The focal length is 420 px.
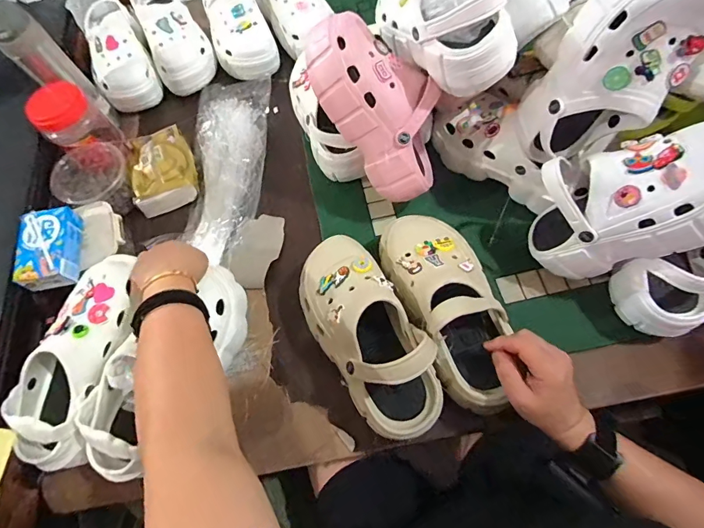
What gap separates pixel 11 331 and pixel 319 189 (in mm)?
466

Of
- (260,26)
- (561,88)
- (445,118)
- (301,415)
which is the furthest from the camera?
(260,26)

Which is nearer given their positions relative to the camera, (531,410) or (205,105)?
(531,410)

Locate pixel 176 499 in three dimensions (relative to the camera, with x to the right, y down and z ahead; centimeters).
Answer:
(-12.2, 16.4, 29.7)

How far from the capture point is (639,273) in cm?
51.3

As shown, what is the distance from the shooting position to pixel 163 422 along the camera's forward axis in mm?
334

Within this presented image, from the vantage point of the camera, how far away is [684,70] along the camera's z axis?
43.7 cm

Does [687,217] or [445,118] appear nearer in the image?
[687,217]

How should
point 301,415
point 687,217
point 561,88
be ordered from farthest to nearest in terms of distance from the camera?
point 301,415, point 561,88, point 687,217

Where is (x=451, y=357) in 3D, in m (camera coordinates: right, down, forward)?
(0.117, 0.109, 0.495)

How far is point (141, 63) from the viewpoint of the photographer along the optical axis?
767 millimetres

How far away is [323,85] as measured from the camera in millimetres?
530

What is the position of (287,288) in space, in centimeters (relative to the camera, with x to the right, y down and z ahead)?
(-9.6, 3.7, 63.0)

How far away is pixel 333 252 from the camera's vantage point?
0.558 metres

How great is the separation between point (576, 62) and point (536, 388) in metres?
0.355

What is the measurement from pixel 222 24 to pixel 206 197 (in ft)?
1.111

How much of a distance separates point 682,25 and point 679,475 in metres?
0.440

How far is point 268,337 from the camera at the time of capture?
1.970ft

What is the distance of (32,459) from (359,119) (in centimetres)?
57.6

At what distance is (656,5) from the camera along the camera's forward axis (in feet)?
1.324

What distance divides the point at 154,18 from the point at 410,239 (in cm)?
63.1

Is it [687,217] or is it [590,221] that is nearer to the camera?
[687,217]

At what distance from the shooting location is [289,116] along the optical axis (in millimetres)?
765
